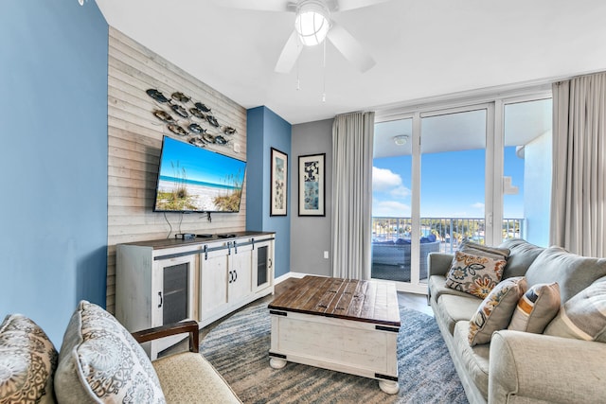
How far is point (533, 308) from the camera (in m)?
1.101
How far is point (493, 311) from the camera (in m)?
1.262
